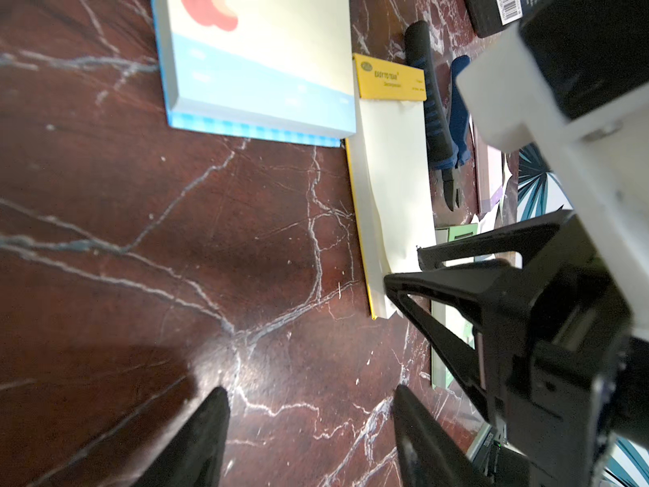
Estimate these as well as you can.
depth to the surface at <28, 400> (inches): 2.6
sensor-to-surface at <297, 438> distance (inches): 5.5
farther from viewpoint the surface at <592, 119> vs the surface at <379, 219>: surface at <379, 219>
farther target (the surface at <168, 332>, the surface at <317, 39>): surface at <317, 39>
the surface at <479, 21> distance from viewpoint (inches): 13.5
